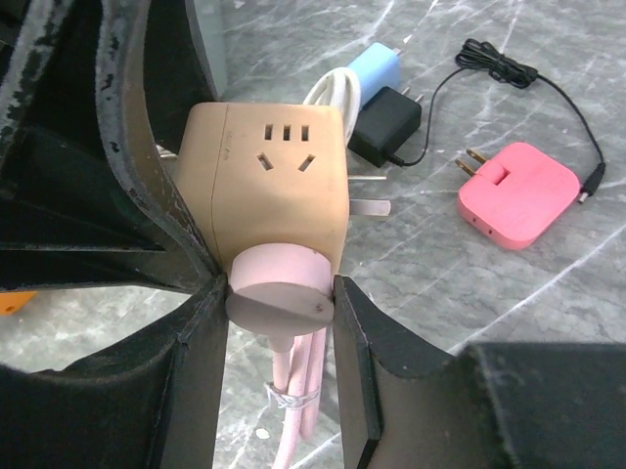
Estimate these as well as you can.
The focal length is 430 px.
- To push the pink charger aside, should the gripper travel along the left or right part of the frame?
A. left
B. right
- B. right
- From the camera's view, is it false that the pink charger is to the left of the gripper?
A. yes
B. no
- A. yes
- If rows were numbered upward starting from the bottom edge, which of the pink charger or the plug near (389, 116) would be in a lower-numbered row?
A. the pink charger
B. the plug
- A. the pink charger
